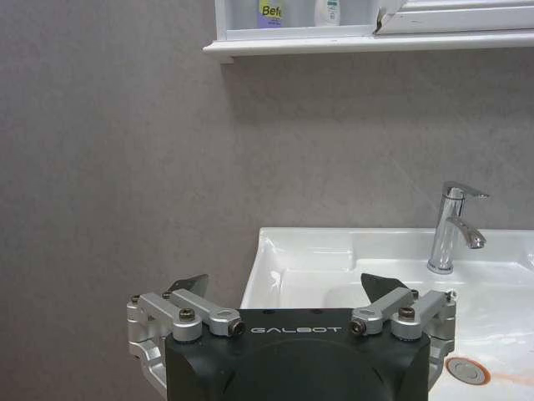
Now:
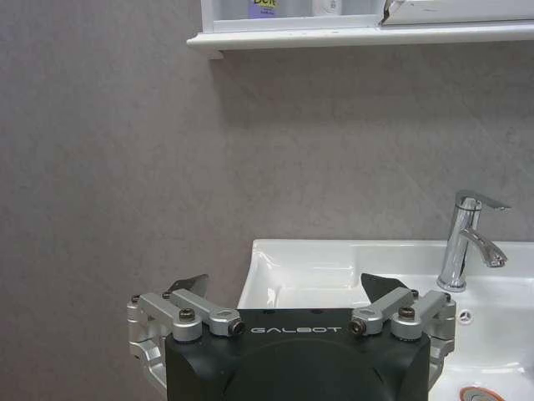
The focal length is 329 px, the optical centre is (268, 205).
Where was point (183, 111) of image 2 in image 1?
[196, 110]
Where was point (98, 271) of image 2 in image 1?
[117, 258]
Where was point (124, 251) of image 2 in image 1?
[141, 239]
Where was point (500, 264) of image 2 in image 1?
[479, 245]
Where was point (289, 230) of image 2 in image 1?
[292, 219]
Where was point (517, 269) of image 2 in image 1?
[500, 254]
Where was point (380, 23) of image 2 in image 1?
[374, 33]
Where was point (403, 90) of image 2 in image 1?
[396, 91]
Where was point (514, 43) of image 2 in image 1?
[495, 49]
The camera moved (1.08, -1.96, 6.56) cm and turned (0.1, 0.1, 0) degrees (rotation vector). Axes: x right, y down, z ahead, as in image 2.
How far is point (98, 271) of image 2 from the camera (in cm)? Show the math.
In image 1: (117, 258)
Lens distortion: small
Without the rotation = (117, 258) rotated by (-0.1, -0.1, 0) degrees = (116, 259)
Disparity in x = 116 - 98 = 18 px
Pixels from centre = 116 - 268 = -152 px
Depth = (focal length * move right - pixels from centre * move ahead) / disparity = (329 * 1.08 - (-152) * 6.56) / 18 = (355.32 - (-997.12)) / 18 = 1352.44 / 18 = 75.1 cm
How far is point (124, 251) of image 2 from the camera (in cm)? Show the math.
In image 1: (141, 239)
Lens distortion: small
Without the rotation = (141, 239) rotated by (-0.1, -0.1, 0) degrees = (140, 240)
Disparity in x = 140 - 124 = 16 px
Pixels from centre = 140 - 268 = -128 px
Depth = (focal length * move right - pixels from centre * move ahead) / disparity = (329 * 1.08 - (-128) * 6.56) / 16 = (355.32 - (-839.68)) / 16 = 1195 / 16 = 74.7 cm
